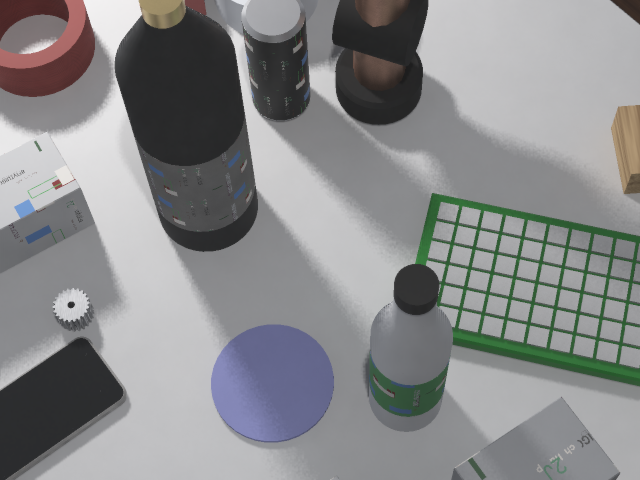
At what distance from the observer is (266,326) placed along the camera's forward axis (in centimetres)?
110.9

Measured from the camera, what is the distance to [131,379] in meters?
1.10

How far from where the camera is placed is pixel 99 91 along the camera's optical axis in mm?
1217

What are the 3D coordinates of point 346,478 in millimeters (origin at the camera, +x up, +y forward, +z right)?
(-190, 1056, 21)

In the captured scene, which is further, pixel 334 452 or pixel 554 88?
pixel 554 88

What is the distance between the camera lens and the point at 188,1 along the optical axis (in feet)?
4.02

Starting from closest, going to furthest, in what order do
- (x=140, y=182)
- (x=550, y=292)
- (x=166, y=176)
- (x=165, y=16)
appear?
(x=165, y=16) → (x=166, y=176) → (x=550, y=292) → (x=140, y=182)

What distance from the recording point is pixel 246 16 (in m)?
1.09

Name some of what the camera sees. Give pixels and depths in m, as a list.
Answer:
- gear (73, 309): 1.101 m
- coaster (272, 383): 1.088 m

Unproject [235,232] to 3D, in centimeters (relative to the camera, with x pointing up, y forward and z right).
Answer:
(0.6, 113.1, -7.2)

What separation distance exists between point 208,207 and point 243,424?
0.18m

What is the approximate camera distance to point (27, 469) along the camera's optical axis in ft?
3.48

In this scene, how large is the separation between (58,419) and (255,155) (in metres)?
0.29

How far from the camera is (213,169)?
3.345ft

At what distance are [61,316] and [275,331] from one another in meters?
0.18

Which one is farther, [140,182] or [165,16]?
[140,182]

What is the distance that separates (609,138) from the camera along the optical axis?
1.18 meters

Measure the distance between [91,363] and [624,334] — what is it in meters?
0.44
